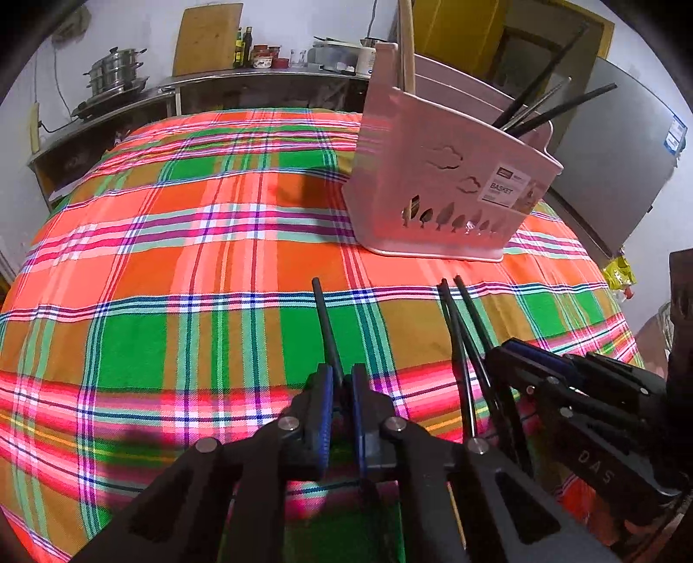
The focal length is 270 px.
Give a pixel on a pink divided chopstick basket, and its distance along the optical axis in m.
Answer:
(442, 182), 0.146 m

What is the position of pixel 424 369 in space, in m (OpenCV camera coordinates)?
(0.044, 0.037, 0.138)

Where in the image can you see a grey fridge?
(615, 165)

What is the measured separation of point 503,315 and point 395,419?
14.1cm

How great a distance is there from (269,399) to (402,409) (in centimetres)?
6.5

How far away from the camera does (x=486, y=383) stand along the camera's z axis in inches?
5.49

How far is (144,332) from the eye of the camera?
0.379 feet

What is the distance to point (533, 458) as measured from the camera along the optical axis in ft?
0.367

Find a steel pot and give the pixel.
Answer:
[115,74]

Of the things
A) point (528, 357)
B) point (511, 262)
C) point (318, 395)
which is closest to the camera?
point (318, 395)

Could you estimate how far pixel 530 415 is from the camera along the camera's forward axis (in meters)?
0.130

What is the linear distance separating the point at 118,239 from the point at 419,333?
0.224m

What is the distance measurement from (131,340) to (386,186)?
0.174 m

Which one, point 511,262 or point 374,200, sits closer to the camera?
point 374,200

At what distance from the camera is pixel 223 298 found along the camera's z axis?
0.138 meters

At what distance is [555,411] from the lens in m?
0.084

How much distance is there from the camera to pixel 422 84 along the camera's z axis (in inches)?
4.84

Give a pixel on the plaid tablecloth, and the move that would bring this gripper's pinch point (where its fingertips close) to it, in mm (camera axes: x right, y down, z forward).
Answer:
(173, 260), offset (-108, -62, 14)

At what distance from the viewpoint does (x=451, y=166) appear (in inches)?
5.33

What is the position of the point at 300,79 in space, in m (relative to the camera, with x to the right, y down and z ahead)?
(-0.244, -1.266, 1.095)

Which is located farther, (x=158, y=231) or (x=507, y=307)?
(x=507, y=307)

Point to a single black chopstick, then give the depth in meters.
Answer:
(325, 321), 0.144 meters
